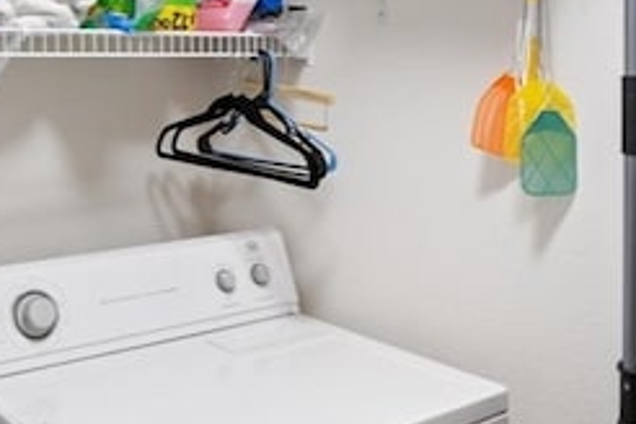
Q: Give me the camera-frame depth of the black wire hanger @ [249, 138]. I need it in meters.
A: 2.22
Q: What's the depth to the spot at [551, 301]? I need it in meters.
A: 1.76
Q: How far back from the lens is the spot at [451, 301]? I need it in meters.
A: 1.90
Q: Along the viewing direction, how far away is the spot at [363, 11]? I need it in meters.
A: 2.00
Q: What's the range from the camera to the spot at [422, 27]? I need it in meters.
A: 1.90
